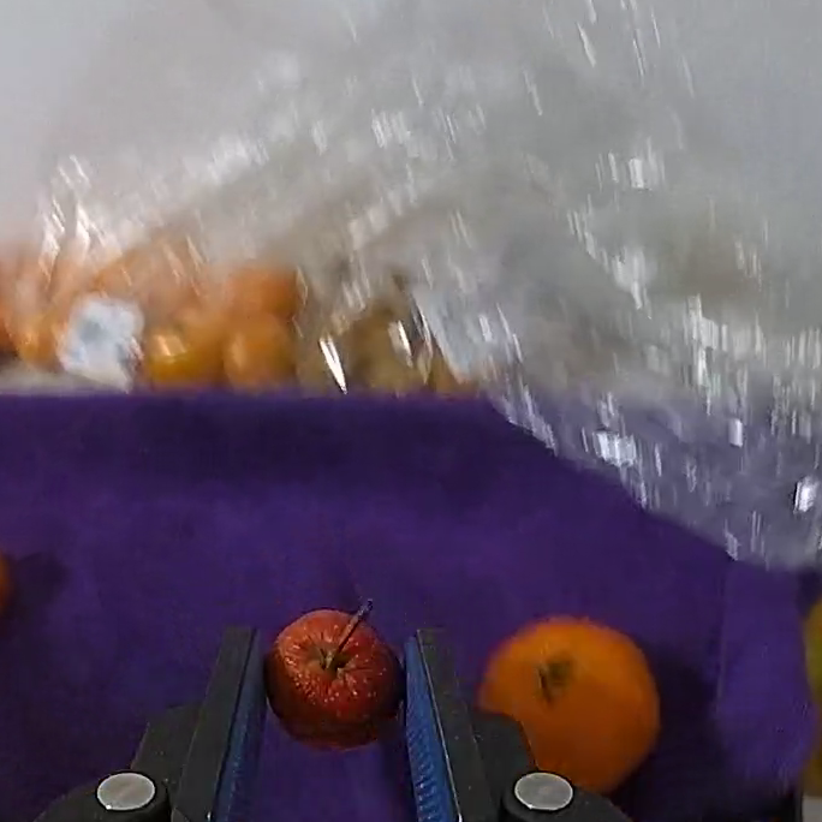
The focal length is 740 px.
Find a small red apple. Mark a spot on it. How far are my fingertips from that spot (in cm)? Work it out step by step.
Where the fingertips would meet: at (340, 667), depth ≈ 12.9 cm
Small red apple: at (333, 679), depth ≈ 11.4 cm
Ahead = object depth − fingertip depth = 11.4 − 12.9 = -1.5 cm
Right of the fingertips ≈ -0.1 cm
Down from the fingertips ≈ -0.2 cm
Total distance = √(ahead² + right² + down²) = √((-1.5)² + (-0.1)² + (-0.2)²) = 1.5 cm
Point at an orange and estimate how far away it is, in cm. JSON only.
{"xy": [570, 703], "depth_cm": 14.3}
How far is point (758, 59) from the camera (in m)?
0.161
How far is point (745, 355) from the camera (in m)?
0.197
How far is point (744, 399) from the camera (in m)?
0.191
